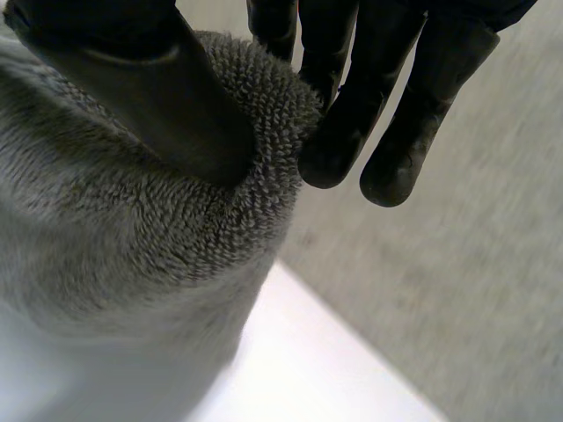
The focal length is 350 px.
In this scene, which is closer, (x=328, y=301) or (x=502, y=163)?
(x=502, y=163)

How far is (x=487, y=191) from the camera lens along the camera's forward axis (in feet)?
1.851

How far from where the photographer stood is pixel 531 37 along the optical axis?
52.3 cm

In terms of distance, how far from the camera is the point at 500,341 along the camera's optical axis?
58.2cm

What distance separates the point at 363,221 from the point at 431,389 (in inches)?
12.93

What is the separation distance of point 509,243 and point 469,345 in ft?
0.625

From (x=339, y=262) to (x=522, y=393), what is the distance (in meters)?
0.373

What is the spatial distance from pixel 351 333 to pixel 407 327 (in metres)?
0.102

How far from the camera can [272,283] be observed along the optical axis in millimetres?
607

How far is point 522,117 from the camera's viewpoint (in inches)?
21.19

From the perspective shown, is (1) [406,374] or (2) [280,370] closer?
(2) [280,370]

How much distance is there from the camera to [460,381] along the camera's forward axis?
23.96 inches

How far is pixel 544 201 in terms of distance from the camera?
54.2 cm

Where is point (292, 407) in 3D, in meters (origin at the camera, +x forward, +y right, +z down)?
(0.412, 0.017, 0.239)

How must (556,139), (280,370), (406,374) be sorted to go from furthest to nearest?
(406,374)
(556,139)
(280,370)

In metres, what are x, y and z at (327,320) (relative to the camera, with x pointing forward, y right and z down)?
(0.630, 0.090, 0.204)

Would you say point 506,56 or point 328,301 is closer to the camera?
point 506,56

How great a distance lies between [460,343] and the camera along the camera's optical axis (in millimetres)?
602

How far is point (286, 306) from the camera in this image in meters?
0.578

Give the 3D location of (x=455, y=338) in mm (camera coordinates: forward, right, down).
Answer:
(604, 310, 228)

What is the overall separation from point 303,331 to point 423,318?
22.8cm

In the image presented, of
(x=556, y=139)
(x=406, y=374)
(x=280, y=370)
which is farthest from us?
(x=406, y=374)

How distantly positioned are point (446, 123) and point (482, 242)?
207mm
